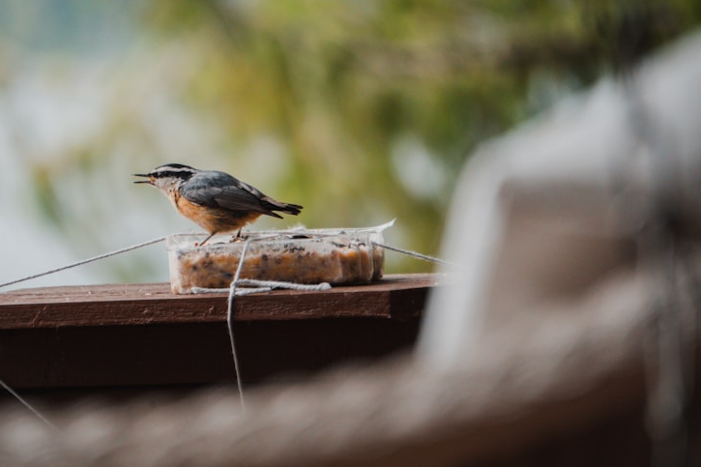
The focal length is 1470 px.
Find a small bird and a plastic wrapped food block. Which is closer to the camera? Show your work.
Small bird: at (214, 198), depth ≈ 103.2 cm
Plastic wrapped food block: at (277, 257), depth ≈ 93.1 cm
Compare the depths: 93.1 < 103.2
Closer to the camera: plastic wrapped food block
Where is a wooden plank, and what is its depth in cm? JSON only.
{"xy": [173, 305], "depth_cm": 92.8}
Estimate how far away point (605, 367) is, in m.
0.56
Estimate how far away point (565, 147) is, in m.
0.59
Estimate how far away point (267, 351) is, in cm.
94.0
